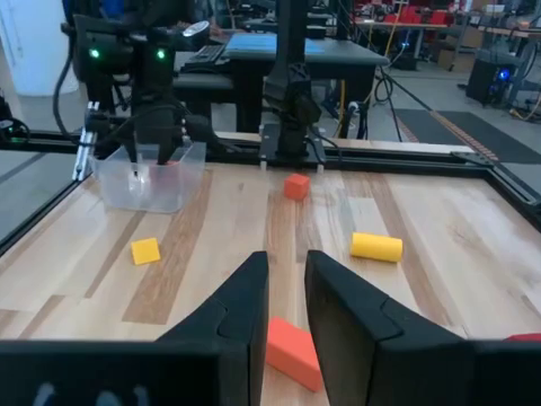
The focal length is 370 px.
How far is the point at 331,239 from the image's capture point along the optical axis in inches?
19.99

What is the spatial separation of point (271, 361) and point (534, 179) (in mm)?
3316

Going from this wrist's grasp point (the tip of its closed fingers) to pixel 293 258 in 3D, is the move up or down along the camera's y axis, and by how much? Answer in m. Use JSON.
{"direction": "down", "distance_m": 0.051}

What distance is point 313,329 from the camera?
0.306 feet

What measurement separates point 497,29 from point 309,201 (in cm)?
493.2

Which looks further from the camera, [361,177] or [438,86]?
[438,86]

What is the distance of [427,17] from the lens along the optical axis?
176.54 inches

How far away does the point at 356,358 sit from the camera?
66 millimetres

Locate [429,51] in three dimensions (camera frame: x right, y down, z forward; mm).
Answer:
(2119, -2023, 4977)

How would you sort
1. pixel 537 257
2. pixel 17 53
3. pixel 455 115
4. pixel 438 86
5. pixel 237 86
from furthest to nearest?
pixel 438 86
pixel 455 115
pixel 17 53
pixel 237 86
pixel 537 257

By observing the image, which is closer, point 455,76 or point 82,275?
point 82,275

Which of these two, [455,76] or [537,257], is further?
[455,76]

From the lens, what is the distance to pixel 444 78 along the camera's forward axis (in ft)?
17.19

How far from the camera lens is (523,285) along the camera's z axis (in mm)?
443

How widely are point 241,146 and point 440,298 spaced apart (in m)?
0.49

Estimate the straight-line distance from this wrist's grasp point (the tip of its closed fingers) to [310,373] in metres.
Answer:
0.23

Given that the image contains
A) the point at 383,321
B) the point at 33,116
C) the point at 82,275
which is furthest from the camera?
the point at 33,116

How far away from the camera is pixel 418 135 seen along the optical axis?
141.33 inches

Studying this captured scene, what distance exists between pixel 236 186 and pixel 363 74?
75.7 centimetres

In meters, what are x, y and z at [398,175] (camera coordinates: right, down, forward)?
(0.241, -0.052, 0.706)

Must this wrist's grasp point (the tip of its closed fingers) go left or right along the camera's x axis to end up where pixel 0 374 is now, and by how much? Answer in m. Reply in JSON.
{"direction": "left", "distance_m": 0.032}

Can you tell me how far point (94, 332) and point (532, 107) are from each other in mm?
5298

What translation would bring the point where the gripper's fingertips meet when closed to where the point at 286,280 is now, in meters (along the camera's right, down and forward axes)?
(0.013, 0.071, 0.319)

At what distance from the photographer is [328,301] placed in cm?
8.0

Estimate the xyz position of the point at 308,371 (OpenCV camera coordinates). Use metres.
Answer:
(0.031, 0.139, 0.301)

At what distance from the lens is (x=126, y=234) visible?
49.0 cm

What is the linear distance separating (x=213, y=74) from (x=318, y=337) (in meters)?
1.18
